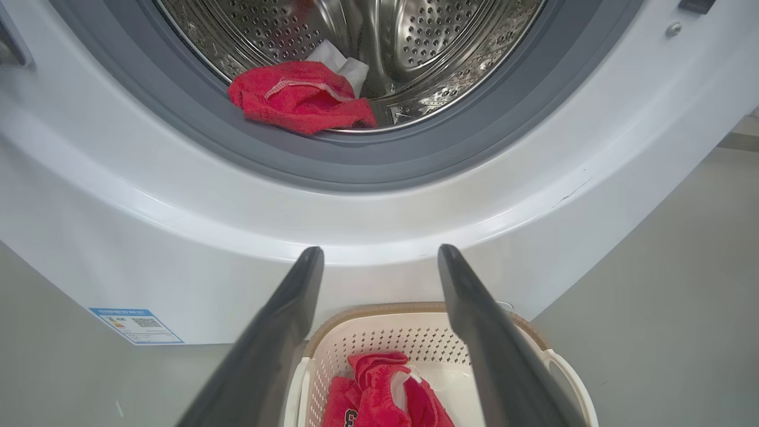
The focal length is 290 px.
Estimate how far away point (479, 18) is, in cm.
45.8
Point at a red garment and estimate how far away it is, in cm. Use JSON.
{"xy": [291, 95], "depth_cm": 25.9}
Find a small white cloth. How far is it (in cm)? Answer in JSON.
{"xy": [348, 67], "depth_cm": 41.8}
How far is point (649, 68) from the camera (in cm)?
18.4
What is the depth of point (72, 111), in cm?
17.7
